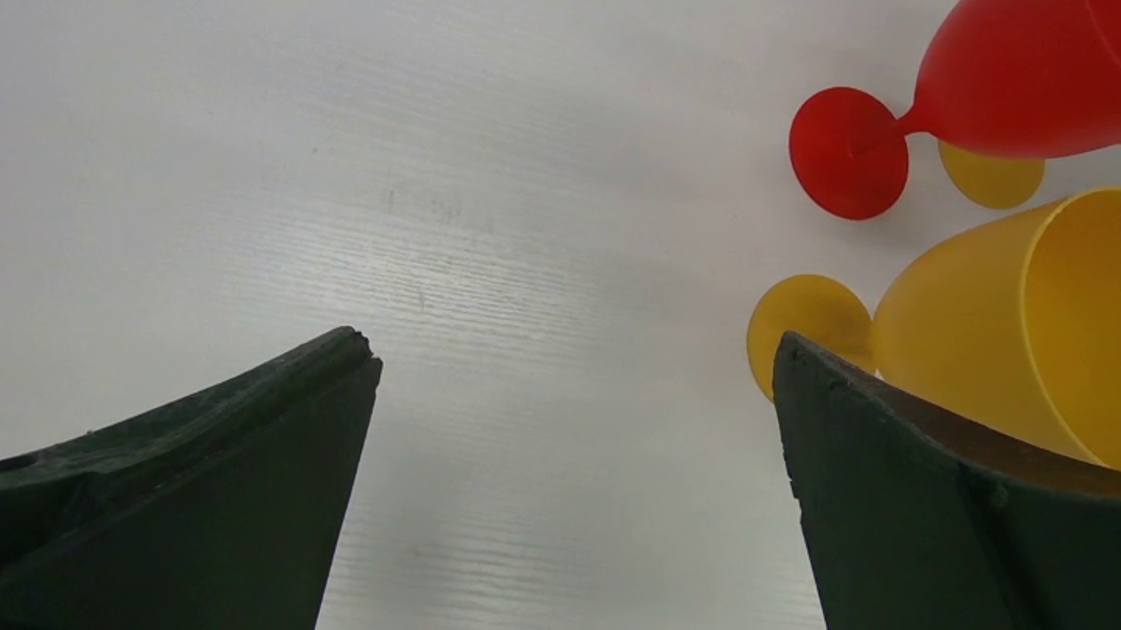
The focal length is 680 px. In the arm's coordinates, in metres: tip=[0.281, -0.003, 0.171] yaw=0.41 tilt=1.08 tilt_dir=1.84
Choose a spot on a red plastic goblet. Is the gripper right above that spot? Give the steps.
Red plastic goblet: at (1082, 59)
Spot straight below the gripper: (497, 362)
Error right in the image ≈ 0.162 m
Error up in the image ≈ 0.090 m
Image right, in the arm's axes = (cos(yaw), sin(yaw)) = (cos(0.41), sin(0.41)) = (0.917, 0.399)
Image up, in the arm's axes = (-sin(yaw), cos(yaw)) = (-0.399, 0.917)
Move = error right * image right + error up * image up = 0.162 * (0.917, 0.399) + 0.090 * (-0.399, 0.917) = (0.113, 0.147) m
Target = tip + move = (0.281, -0.003) + (0.113, 0.147) = (0.394, 0.144) m
Length of the move = sqrt(0.113^2 + 0.147^2) = 0.185 m
Lined up (within 0.02 m)? 0.185 >= 0.02, so no
